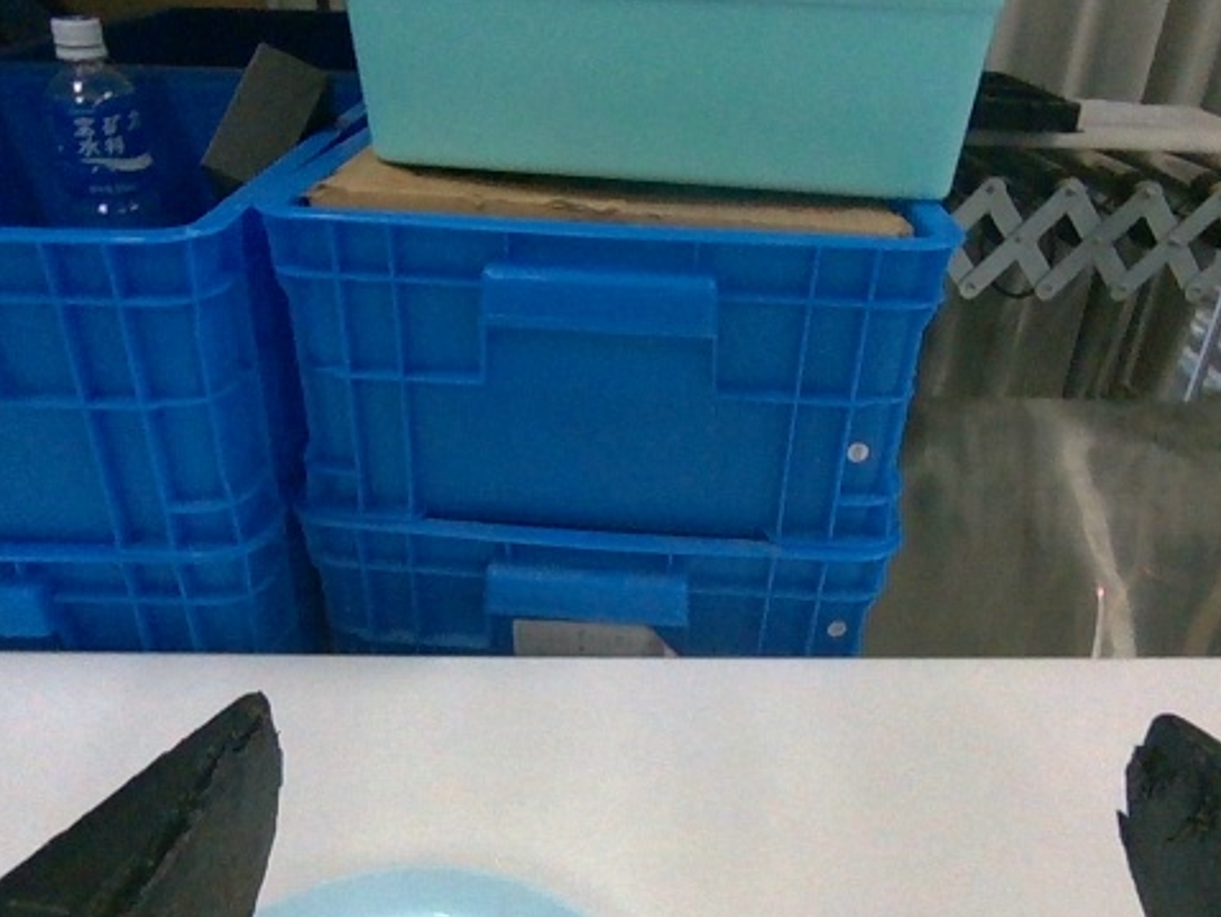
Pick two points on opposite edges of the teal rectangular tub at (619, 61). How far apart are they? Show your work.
Real span ≈ 29.9 cm
Opposite edges: (355, 45), (980, 83)
Apparent span = sqrt((980 - 355)^2 + (83 - 45)^2) = 626 px
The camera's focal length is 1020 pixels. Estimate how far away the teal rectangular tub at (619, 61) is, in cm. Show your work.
Distance from the camera = focal length * real span / apparent span = 1020 * 29.9 / 626 = 48.7 cm
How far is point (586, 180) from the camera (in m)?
0.541
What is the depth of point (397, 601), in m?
0.546
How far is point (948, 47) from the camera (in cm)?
45.9
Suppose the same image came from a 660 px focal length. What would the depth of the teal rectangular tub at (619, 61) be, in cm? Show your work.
Distance from the camera = focal length * real span / apparent span = 660 * 29.9 / 626 = 31.5 cm
